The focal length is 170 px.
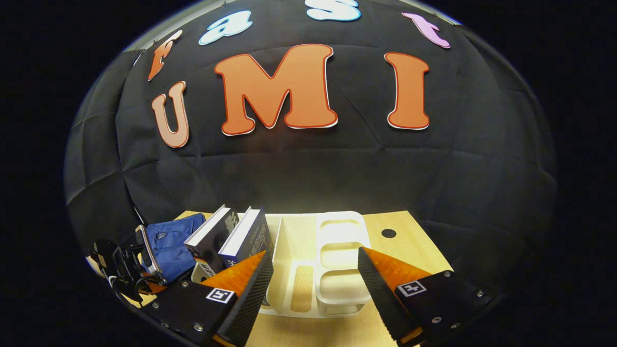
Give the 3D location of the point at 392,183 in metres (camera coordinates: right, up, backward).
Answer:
(0.307, -0.039, -0.563)

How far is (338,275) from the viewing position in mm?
233

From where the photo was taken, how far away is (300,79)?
391 mm

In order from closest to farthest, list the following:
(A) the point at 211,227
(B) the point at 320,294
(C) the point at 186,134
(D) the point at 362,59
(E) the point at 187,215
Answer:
(B) the point at 320,294 → (A) the point at 211,227 → (D) the point at 362,59 → (C) the point at 186,134 → (E) the point at 187,215

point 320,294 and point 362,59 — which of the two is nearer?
point 320,294

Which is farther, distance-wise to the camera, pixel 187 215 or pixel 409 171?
pixel 187 215

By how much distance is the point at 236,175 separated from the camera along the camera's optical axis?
0.579 meters

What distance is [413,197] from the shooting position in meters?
0.589

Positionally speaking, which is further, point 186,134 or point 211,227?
point 186,134

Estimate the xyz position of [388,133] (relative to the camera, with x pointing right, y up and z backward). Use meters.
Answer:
(0.247, 0.143, -0.467)

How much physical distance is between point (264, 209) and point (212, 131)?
0.401m

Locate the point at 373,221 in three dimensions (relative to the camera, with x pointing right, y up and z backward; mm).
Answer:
(251, -207, -589)

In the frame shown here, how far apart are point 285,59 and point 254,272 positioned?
1.673ft

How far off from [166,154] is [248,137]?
1.425 ft

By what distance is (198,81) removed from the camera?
383mm

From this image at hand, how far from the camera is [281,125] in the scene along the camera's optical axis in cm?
47.1

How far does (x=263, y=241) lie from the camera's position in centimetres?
31.3

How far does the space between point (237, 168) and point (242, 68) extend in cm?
38.6

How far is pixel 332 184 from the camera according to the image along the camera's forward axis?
1.899ft

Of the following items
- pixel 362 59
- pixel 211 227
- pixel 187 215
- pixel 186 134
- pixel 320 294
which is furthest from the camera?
pixel 187 215

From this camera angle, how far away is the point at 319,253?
27.6 centimetres

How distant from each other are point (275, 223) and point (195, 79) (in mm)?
581

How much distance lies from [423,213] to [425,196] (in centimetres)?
11.9
